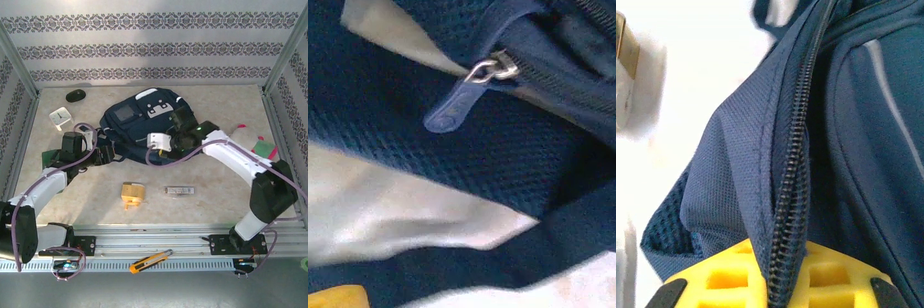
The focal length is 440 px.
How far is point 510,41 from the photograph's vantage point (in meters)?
0.142

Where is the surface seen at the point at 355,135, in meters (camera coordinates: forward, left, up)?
(0.162, 0.038, 0.007)

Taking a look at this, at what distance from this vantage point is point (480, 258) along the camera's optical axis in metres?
0.186

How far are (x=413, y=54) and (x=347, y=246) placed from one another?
0.094 m

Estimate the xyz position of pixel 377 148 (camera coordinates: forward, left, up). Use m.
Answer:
(0.164, 0.031, 0.002)

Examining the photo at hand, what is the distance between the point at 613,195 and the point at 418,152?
78 mm

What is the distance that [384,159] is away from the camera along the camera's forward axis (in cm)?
16.5

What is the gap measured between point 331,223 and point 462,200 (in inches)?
2.33

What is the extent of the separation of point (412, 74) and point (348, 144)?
0.154 feet

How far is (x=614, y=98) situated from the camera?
146mm

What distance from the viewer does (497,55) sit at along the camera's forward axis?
0.143 metres

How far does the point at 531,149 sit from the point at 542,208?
2.5cm

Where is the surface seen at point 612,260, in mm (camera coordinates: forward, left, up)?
(236, -84, -60)

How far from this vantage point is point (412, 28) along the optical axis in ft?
0.720

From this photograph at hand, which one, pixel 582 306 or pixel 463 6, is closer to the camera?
pixel 463 6

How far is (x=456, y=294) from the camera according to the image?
19.7 centimetres

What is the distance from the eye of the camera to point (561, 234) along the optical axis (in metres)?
0.173

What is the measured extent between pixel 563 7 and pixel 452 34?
4.3cm

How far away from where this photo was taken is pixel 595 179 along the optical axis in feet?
0.591
